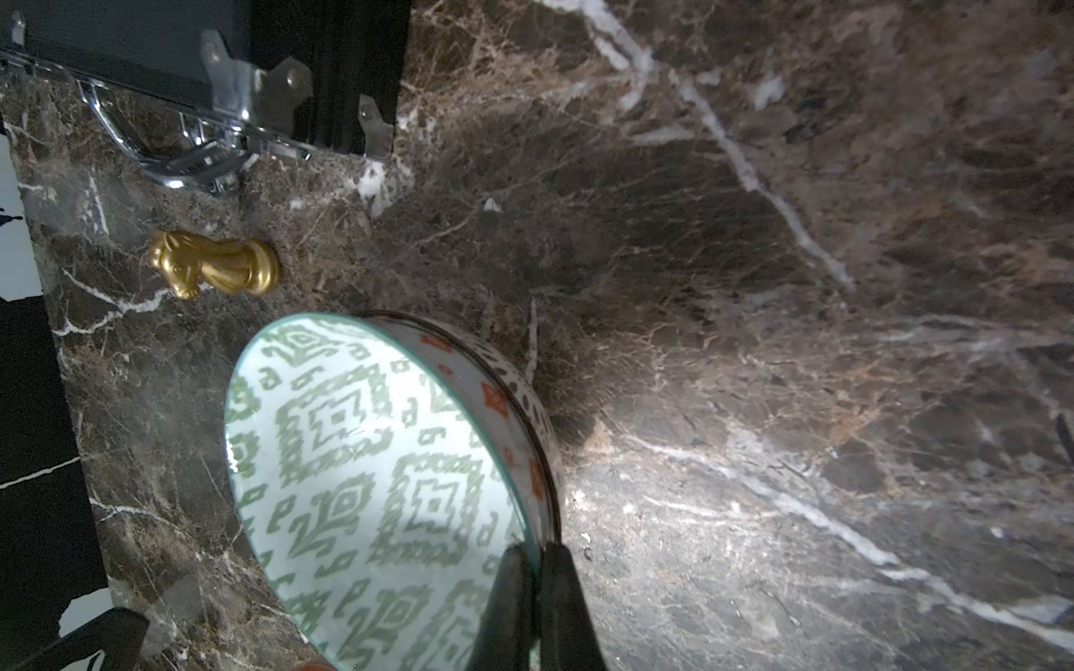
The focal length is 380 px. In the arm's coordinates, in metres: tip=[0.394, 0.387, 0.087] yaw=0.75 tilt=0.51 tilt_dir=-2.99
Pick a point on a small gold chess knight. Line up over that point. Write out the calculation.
Small gold chess knight: pixel (215, 269)
Going straight down, the gripper lands at: (604, 445)
Error right in the image ≈ -0.190 m
Error up in the image ≈ 0.066 m
Image right, in the arm's axes = (cos(yaw), sin(yaw)) = (cos(0.75), sin(0.75)) = (0.732, 0.682)
Image up, in the arm's axes = (-sin(yaw), cos(yaw)) = (-0.682, 0.732)
Move = error right * image right + error up * image up = -0.190 * (0.732, 0.682) + 0.066 * (-0.682, 0.732) = (-0.184, -0.081) m
New position = tip + move = (0.394, 0.387) + (-0.184, -0.081) = (0.210, 0.306) m
Length of the move = sqrt((-0.184)^2 + (-0.081)^2) = 0.201 m
Lined up already (within 0.02 m)? 0.201 >= 0.02, so no
